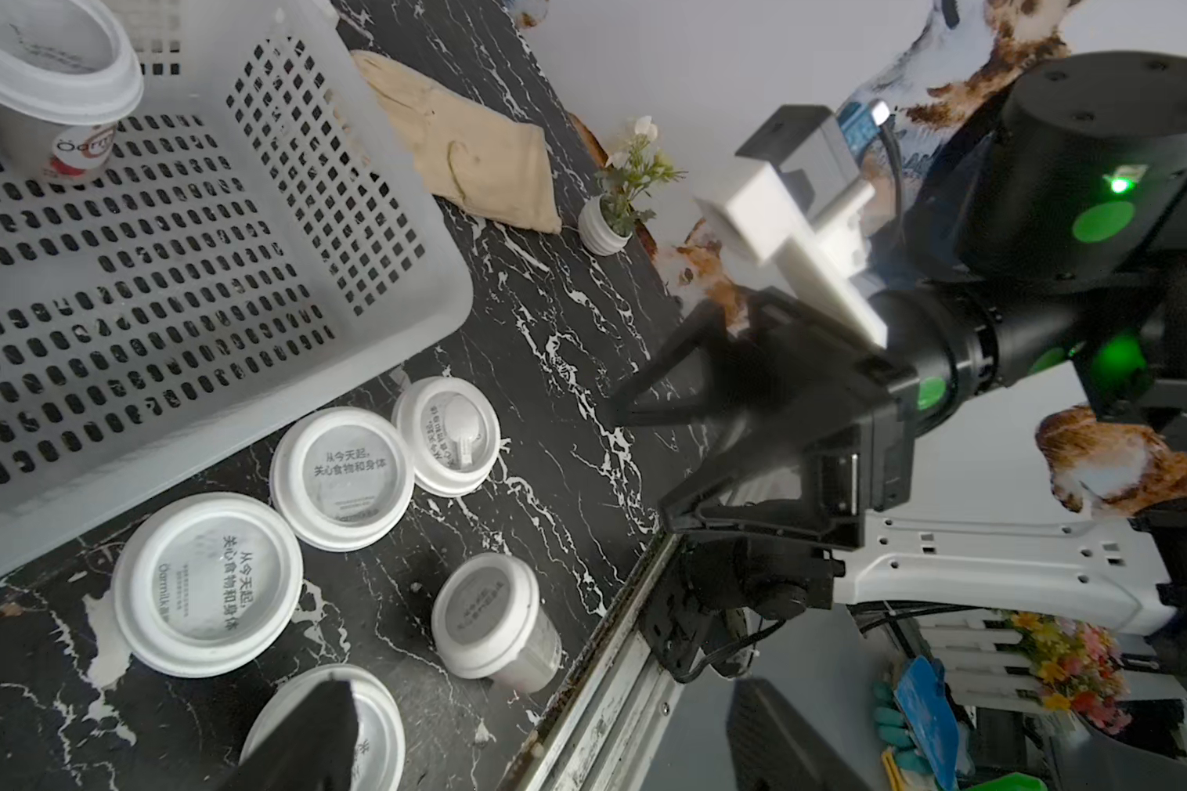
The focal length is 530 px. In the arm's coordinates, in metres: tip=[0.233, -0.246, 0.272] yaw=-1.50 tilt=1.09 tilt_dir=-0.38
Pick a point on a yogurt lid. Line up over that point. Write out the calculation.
Yogurt lid: pixel (206, 586)
Going straight down, the gripper lands at: (228, 694)
Gap right in the image ≈ -0.031 m
Gap up in the image ≈ 0.040 m
Image right, in the arm's axes = (cos(yaw), sin(yaw)) = (cos(-1.50), sin(-1.50)) = (0.071, -0.997)
Image up, in the arm's axes = (-sin(yaw), cos(yaw)) = (0.997, 0.071)
Move = gap right × image right + gap up × image up = -0.031 × (0.071, -0.997) + 0.040 × (0.997, 0.071) = (0.038, 0.034) m
Target = tip + move = (0.233, -0.246) + (0.038, 0.034) = (0.271, -0.212) m
Length of the move = √(0.038² + 0.034²) = 0.051 m
Lined up before the move (within 0.02 m)? 0.051 ≥ 0.02, so no
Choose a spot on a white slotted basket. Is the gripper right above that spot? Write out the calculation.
White slotted basket: pixel (65, 341)
Going straight down, the gripper lands at: (228, 694)
Gap right in the image ≈ -0.114 m
Gap up in the image ≈ 0.154 m
Image right, in the arm's axes = (cos(yaw), sin(yaw)) = (cos(-1.50), sin(-1.50)) = (0.071, -0.997)
Image up, in the arm's axes = (-sin(yaw), cos(yaw)) = (0.997, 0.071)
Move = gap right × image right + gap up × image up = -0.114 × (0.071, -0.997) + 0.154 × (0.997, 0.071) = (0.145, 0.125) m
Target = tip + move = (0.233, -0.246) + (0.145, 0.125) = (0.378, -0.121) m
Length of the move = √(0.145² + 0.125²) = 0.191 m
Lined up (within 0.02 m)? 0.191 ≥ 0.02, so no
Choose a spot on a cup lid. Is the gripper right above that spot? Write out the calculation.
Cup lid: pixel (34, 41)
Going straight down, the gripper lands at: (228, 694)
Gap right in the image ≈ -0.159 m
Gap up in the image ≈ 0.260 m
Image right, in the arm's axes = (cos(yaw), sin(yaw)) = (cos(-1.50), sin(-1.50)) = (0.071, -0.997)
Image up, in the arm's axes = (-sin(yaw), cos(yaw)) = (0.997, 0.071)
Move = gap right × image right + gap up × image up = -0.159 × (0.071, -0.997) + 0.260 × (0.997, 0.071) = (0.248, 0.177) m
Target = tip + move = (0.233, -0.246) + (0.248, 0.177) = (0.481, -0.069) m
Length of the move = √(0.248² + 0.177²) = 0.305 m
Lined up (within 0.02 m)? 0.305 ≥ 0.02, so no
